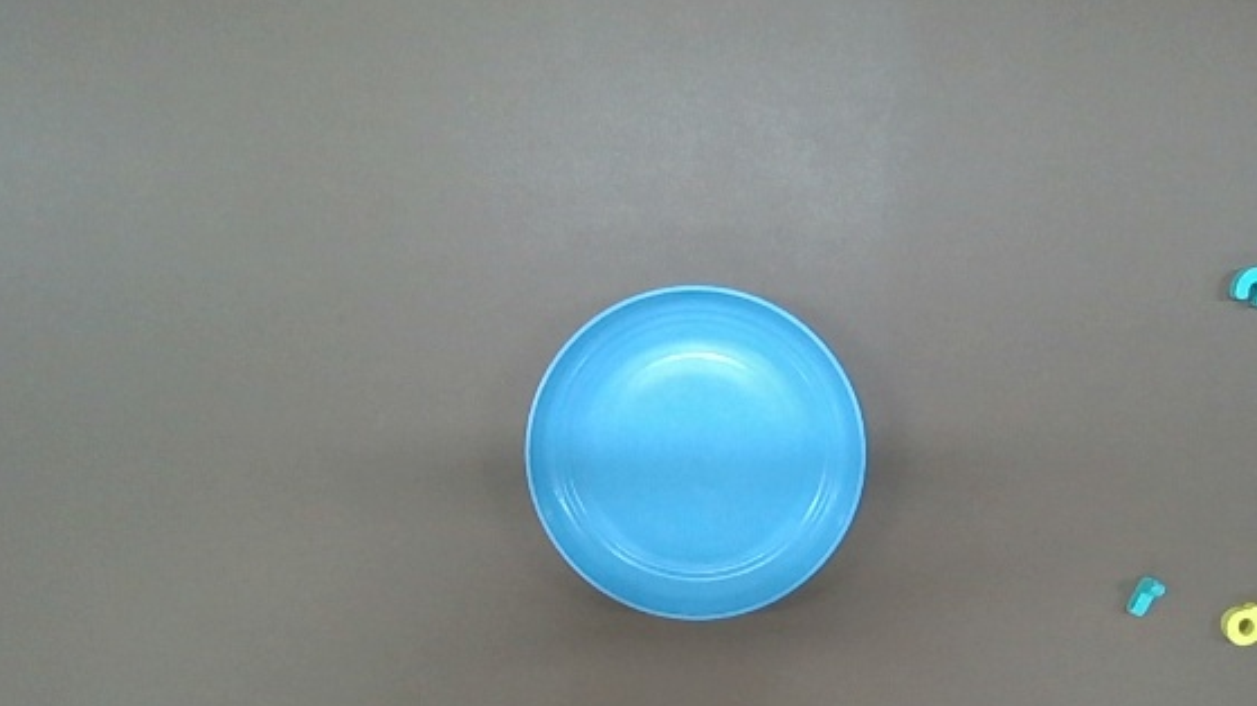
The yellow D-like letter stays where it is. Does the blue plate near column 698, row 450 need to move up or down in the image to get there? down
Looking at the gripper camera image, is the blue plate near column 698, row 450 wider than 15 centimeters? Yes
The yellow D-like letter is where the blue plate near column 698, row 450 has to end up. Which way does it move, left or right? right
